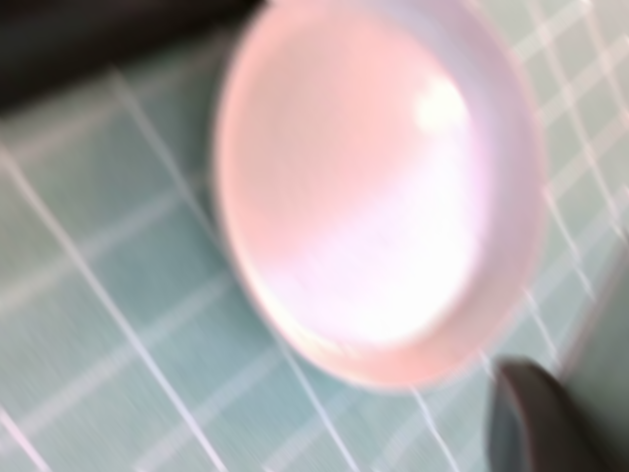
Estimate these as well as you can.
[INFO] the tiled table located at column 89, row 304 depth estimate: 24 cm
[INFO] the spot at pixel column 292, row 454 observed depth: 28 cm
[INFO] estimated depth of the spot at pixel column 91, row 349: 23 cm
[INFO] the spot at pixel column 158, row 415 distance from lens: 25 cm
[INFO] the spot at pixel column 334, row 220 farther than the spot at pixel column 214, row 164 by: 5 cm
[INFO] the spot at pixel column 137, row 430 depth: 24 cm
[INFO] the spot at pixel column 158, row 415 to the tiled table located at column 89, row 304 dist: 5 cm
